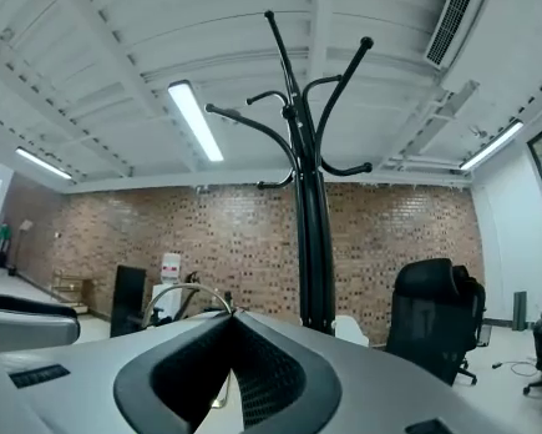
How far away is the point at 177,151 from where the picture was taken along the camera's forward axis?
15.835 feet

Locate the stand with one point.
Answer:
(310, 228)

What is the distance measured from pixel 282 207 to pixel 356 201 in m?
2.300

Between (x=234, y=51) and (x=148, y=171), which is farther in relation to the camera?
(x=148, y=171)

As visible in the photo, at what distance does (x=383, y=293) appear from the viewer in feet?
16.556

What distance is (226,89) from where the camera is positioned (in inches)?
138.30

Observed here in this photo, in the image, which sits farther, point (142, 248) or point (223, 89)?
point (142, 248)

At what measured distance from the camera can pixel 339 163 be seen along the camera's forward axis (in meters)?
6.225

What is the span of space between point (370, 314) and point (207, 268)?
4673mm

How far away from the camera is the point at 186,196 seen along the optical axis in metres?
5.620

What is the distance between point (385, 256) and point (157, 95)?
726.8 centimetres

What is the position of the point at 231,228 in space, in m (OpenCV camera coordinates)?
(-1.130, 0.346, 5.359)

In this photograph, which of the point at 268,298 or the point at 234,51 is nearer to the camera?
the point at 234,51

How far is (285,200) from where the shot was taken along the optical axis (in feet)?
18.731

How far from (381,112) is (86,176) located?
1051.2 cm

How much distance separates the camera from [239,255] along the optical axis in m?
5.145

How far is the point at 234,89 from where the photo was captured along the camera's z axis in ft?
11.575

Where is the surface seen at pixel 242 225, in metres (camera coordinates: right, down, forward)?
(-0.813, 0.236, 5.414)
